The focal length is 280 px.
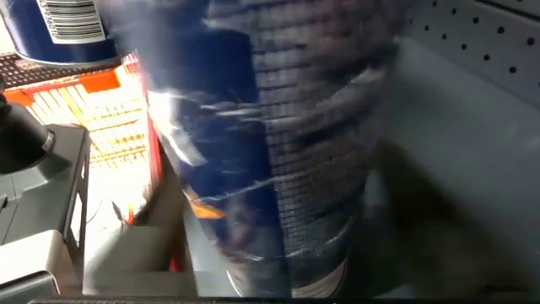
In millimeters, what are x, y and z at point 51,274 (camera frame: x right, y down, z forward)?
(-239, 135, 300)

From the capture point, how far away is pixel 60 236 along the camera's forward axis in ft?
1.08

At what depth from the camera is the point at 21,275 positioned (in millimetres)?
295

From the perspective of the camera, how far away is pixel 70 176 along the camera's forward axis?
1.288ft

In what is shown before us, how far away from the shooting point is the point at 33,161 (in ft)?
1.27

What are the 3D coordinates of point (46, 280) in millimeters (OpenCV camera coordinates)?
(-243, 141, 298)

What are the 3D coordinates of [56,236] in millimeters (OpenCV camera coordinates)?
(-255, 101, 327)

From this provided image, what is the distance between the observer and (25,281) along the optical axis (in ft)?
0.97

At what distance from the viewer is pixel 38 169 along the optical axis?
38.4 centimetres

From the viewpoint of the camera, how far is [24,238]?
0.32 m

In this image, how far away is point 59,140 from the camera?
1.389 ft

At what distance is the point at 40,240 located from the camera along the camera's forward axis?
1.055 feet
